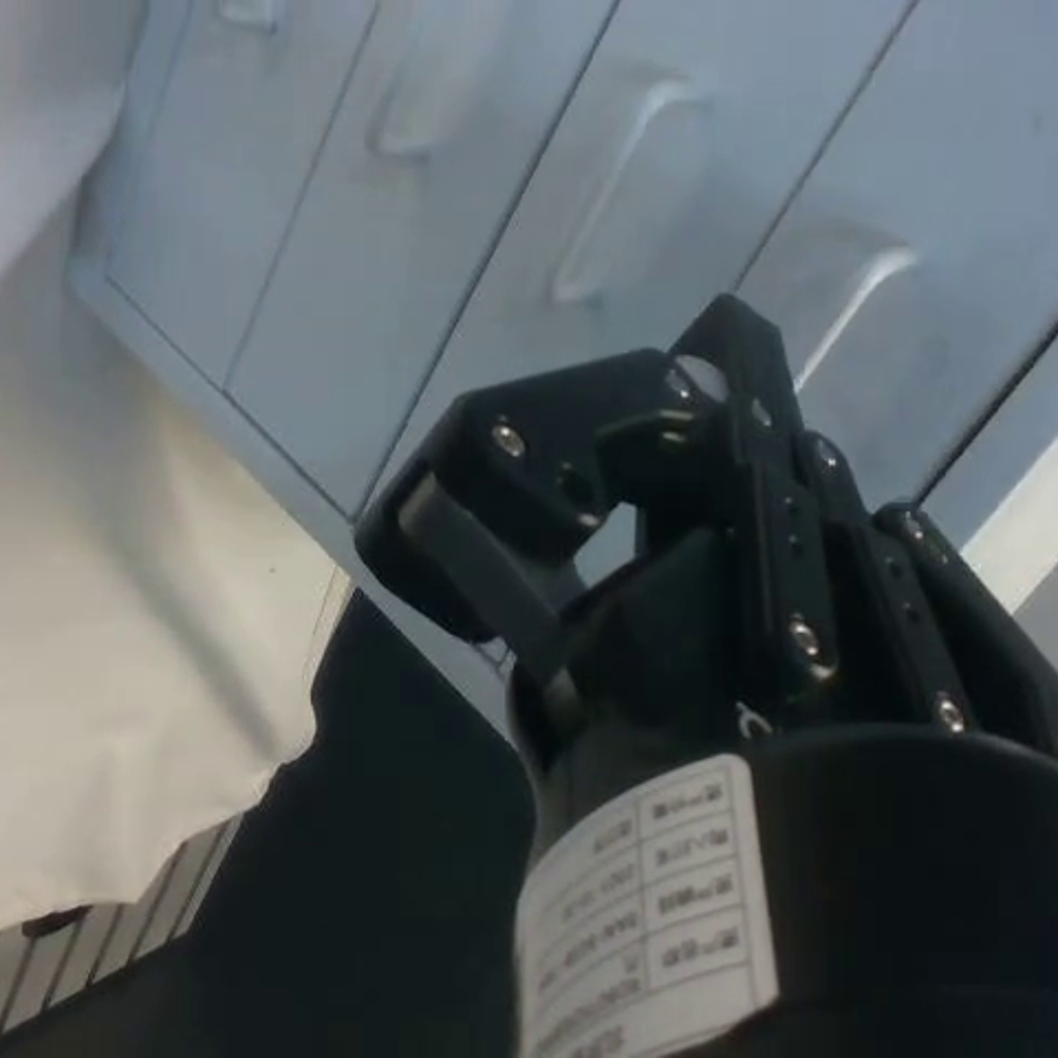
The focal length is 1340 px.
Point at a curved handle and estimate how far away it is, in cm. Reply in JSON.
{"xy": [616, 241], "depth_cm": 38.8}
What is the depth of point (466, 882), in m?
1.208
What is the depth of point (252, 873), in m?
1.144
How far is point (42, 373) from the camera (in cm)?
56.5
